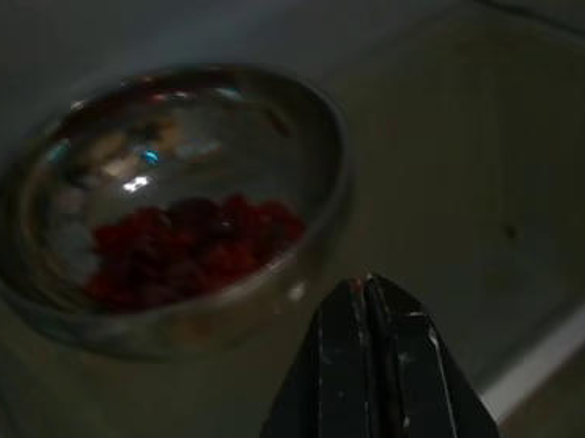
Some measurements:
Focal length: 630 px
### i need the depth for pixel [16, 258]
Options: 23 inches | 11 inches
11 inches

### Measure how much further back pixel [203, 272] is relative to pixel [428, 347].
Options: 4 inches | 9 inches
9 inches

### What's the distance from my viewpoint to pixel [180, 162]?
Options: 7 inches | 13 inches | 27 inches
13 inches

